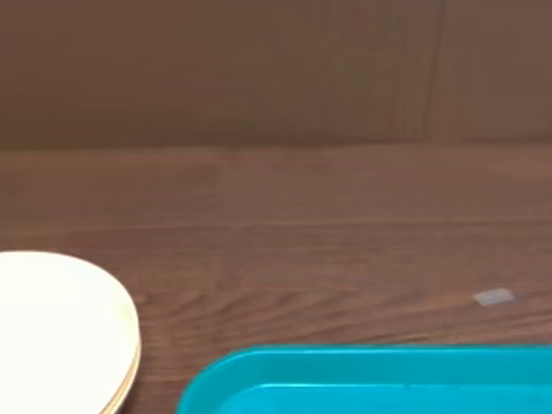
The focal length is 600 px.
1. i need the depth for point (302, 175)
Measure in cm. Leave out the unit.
55.6
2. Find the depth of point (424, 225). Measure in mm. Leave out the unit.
477
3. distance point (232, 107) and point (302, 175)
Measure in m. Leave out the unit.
0.113
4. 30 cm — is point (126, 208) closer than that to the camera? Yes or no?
No
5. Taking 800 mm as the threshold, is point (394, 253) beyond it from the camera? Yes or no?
No
